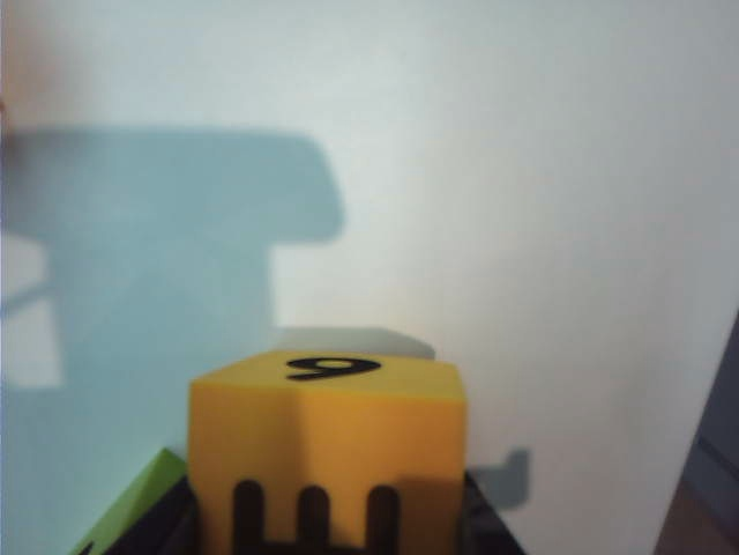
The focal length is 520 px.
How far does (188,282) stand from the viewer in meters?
0.135

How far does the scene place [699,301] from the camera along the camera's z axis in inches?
5.99

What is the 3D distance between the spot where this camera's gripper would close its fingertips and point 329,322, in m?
0.054

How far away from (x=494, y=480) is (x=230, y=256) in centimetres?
10.1

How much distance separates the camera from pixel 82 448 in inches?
5.60

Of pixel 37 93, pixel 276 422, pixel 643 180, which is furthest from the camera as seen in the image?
pixel 643 180

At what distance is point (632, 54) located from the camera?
0.134 meters

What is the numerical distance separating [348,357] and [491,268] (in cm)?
4.6

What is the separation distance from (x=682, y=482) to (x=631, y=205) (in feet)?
0.299

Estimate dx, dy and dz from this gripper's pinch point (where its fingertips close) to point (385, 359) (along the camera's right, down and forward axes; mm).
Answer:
(11, -17, 43)

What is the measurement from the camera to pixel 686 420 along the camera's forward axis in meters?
0.161

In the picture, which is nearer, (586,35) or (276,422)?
(276,422)

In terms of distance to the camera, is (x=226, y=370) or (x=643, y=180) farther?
(x=643, y=180)

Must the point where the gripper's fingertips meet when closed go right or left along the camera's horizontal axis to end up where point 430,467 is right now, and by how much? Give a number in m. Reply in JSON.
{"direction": "right", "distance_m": 0.018}

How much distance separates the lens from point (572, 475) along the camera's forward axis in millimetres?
161

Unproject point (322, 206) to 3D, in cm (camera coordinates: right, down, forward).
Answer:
(-1.5, -1.9, 13.4)

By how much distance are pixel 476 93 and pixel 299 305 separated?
0.071m

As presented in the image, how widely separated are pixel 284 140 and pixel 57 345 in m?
0.078

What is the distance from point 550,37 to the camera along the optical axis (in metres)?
0.131

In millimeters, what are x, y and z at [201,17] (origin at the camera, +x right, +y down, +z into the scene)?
(-41, -60, 121)

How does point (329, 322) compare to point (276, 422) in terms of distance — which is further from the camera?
point (329, 322)

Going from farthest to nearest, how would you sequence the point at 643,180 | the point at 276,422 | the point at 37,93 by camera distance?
the point at 643,180 > the point at 37,93 > the point at 276,422

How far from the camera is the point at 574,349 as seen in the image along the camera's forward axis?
0.497 feet

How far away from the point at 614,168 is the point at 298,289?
0.090 m

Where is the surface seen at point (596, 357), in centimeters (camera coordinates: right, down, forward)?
(6.3, 2.3, 15.3)

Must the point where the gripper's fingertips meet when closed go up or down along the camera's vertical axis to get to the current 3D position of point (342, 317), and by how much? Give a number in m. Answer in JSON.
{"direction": "up", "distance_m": 0.028}

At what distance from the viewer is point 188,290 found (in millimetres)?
136
